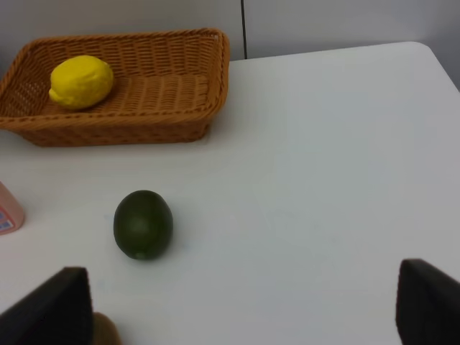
How wide does the green avocado measure?

5.7cm.

